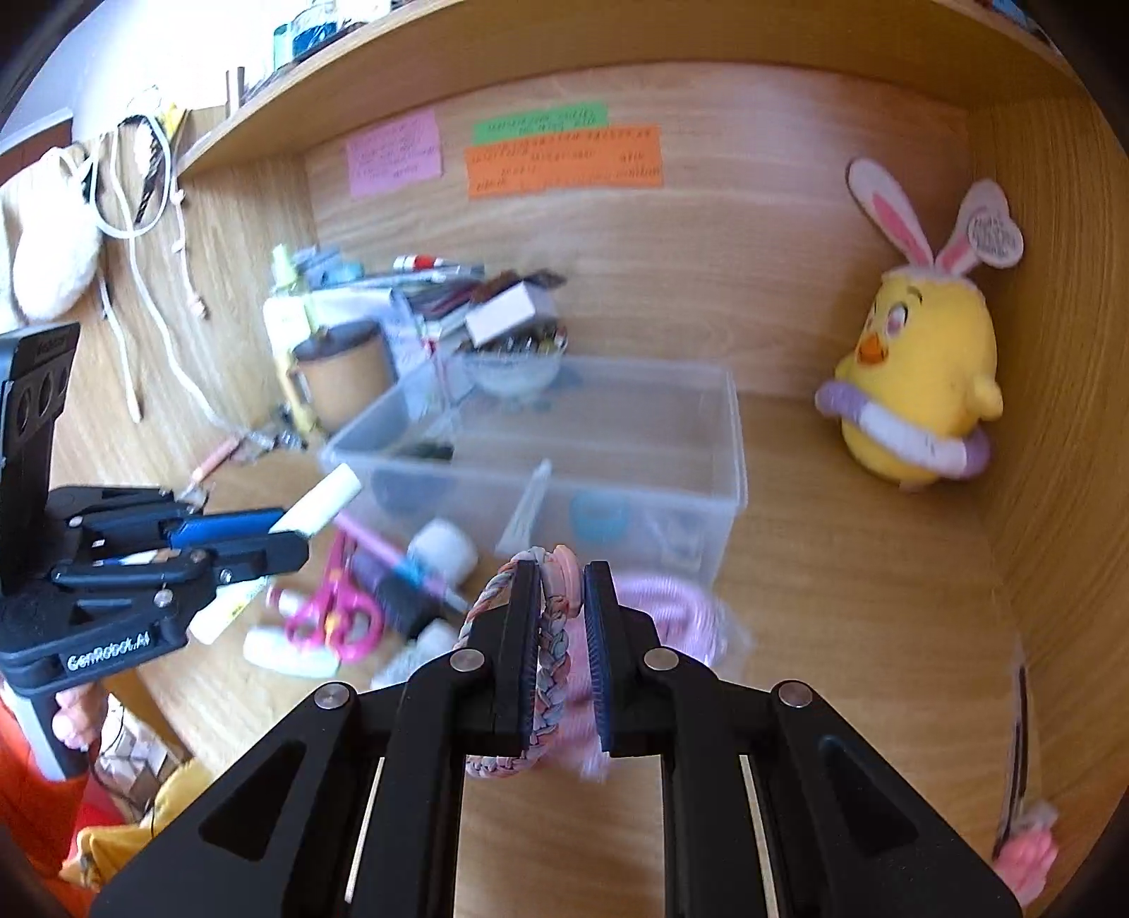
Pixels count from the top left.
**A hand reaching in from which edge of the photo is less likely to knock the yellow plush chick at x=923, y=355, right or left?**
left

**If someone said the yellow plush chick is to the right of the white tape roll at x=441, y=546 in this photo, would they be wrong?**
no

